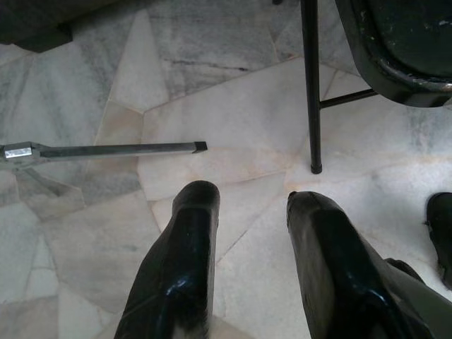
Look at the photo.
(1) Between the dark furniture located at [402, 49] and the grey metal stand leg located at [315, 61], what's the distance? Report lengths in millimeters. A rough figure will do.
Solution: 148mm
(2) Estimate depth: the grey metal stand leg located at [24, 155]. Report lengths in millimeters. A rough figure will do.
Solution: 415mm
